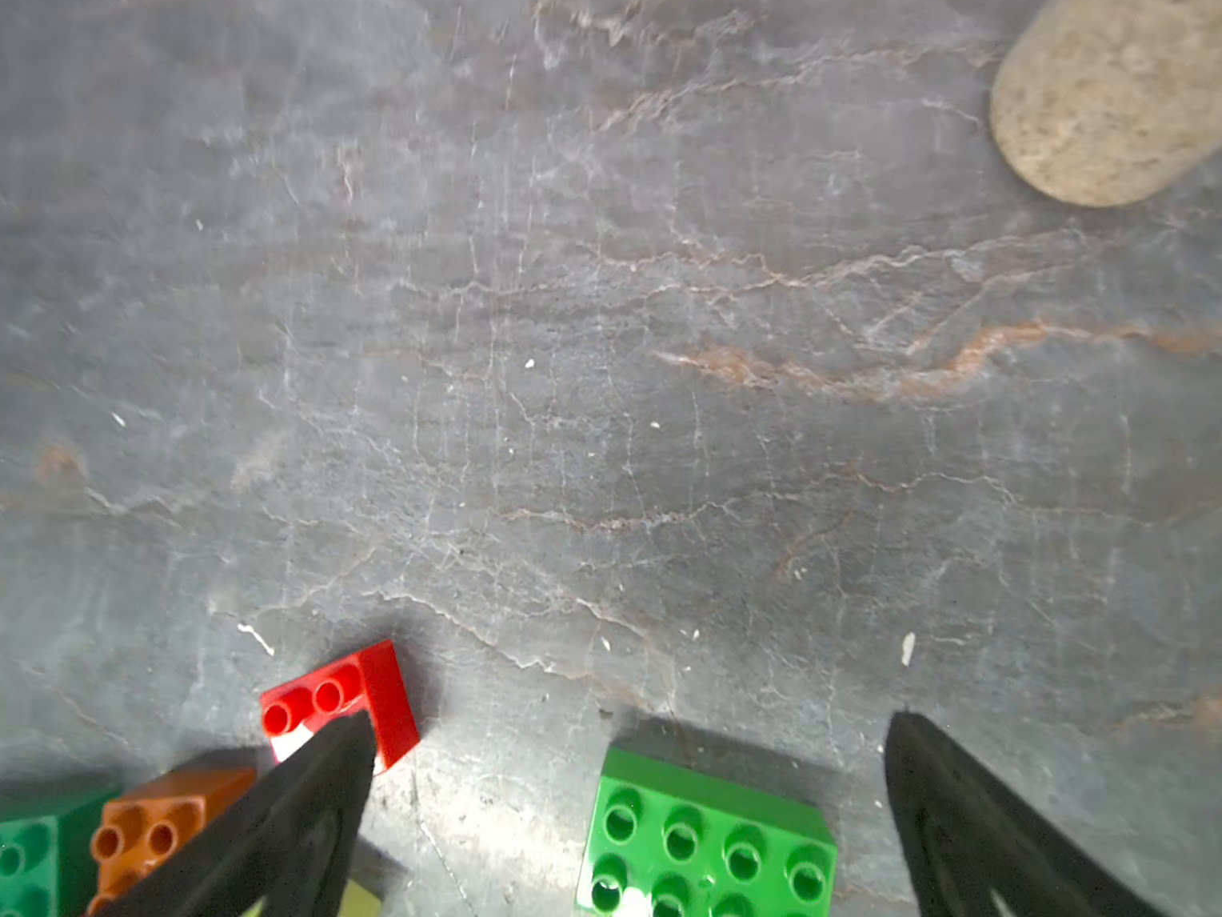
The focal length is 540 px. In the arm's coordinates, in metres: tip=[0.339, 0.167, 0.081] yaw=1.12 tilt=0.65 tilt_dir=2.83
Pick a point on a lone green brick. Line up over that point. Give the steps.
Lone green brick: at (705, 830)
Spot straight below the gripper: (659, 657)
Gap right in the picture: about 0.013 m
Gap up in the picture: about -0.037 m
Picture right, in the arm's axes = (cos(yaw), sin(yaw)) = (cos(1.12), sin(1.12)) = (0.436, 0.900)
Picture up, in the arm's axes = (-sin(yaw), cos(yaw)) = (-0.900, 0.436)
Move = gap right * picture right + gap up * picture up = 0.013 * (0.436, 0.900) + (-0.037) * (-0.900, 0.436) = (0.039, -0.004) m
New position = tip + move = (0.339, 0.167) + (0.039, -0.004) = (0.378, 0.163) m
Length of the move = sqrt(0.039^2 + (-0.004)^2) = 0.039 m
Already lined up (within 0.02 m)? 0.039 >= 0.02, so no
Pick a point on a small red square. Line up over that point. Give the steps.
Small red square: at (330, 691)
Spot straight below the gripper: (659, 657)
Gap right in the picture: about -0.093 m
Gap up in the picture: about -0.007 m
Picture right, in the arm's axes = (cos(yaw), sin(yaw)) = (cos(1.12), sin(1.12)) = (0.436, 0.900)
Picture up, in the arm's axes = (-sin(yaw), cos(yaw)) = (-0.900, 0.436)
Move = gap right * picture right + gap up * picture up = -0.093 * (0.436, 0.900) + (-0.007) * (-0.900, 0.436) = (-0.034, -0.087) m
New position = tip + move = (0.339, 0.167) + (-0.034, -0.087) = (0.305, 0.080) m
Length of the move = sqrt((-0.034)^2 + (-0.087)^2) = 0.093 m
Already lined up (within 0.02 m)? 0.093 >= 0.02, so no
